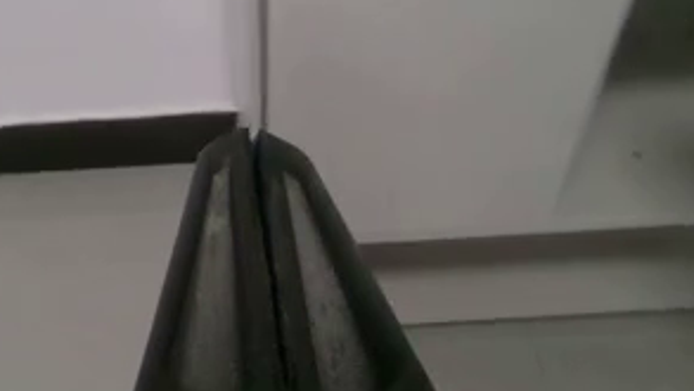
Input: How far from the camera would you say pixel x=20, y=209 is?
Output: Roughly 657 millimeters.
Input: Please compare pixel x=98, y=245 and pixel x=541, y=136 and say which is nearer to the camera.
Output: Pixel x=541, y=136.
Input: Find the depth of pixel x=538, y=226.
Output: Roughly 565 millimeters.
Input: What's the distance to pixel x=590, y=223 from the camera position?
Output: Roughly 573 millimeters.
